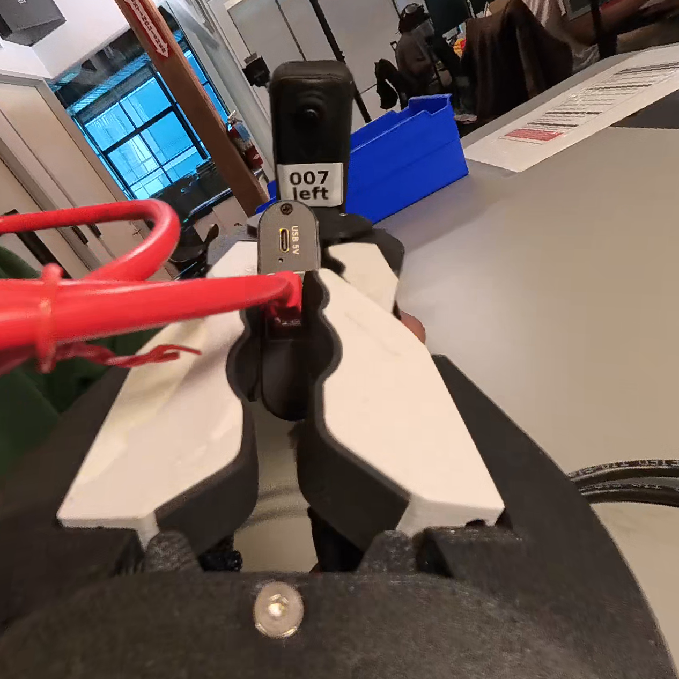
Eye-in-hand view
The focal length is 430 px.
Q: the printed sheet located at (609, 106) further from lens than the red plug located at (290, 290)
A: Yes
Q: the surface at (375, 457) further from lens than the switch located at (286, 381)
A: No
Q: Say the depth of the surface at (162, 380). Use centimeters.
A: Approx. 8 centimeters
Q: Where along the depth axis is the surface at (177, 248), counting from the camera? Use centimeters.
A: Approx. 368 centimeters
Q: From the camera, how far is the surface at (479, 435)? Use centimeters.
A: Approx. 8 centimeters
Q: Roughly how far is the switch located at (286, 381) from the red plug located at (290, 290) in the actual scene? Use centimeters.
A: Approx. 4 centimeters
